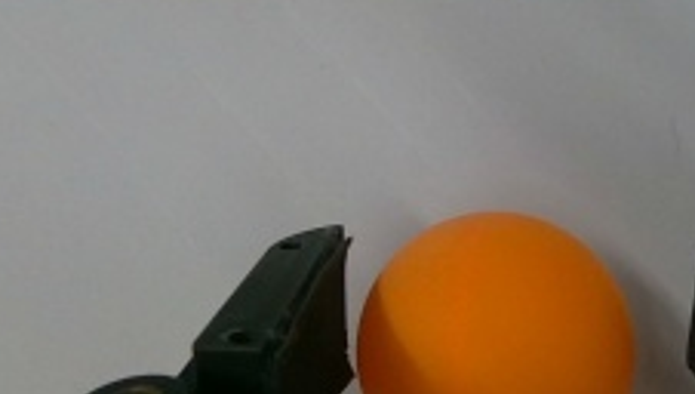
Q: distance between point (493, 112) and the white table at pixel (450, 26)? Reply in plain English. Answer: They're about 0.8 inches apart.
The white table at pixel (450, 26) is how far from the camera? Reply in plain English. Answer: Its depth is about 5.2 inches.
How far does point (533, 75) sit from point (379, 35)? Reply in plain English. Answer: About 1.3 inches apart.
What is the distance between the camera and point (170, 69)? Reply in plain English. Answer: About 5.6 inches.
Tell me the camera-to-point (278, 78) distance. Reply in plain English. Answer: 5.4 inches or so.
